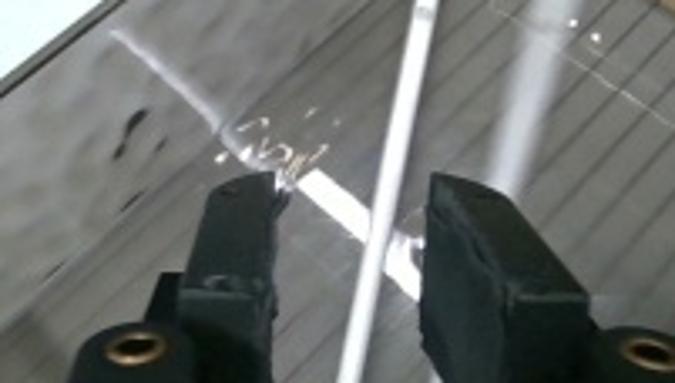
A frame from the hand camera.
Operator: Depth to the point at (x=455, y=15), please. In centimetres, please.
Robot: 23.9cm
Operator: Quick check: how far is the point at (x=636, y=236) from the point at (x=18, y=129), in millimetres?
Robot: 163mm
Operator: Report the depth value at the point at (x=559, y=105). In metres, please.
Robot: 0.224m
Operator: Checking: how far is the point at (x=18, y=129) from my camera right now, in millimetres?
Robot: 157mm
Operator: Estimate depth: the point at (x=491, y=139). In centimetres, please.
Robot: 22.1cm
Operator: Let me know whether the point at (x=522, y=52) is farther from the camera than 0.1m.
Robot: yep
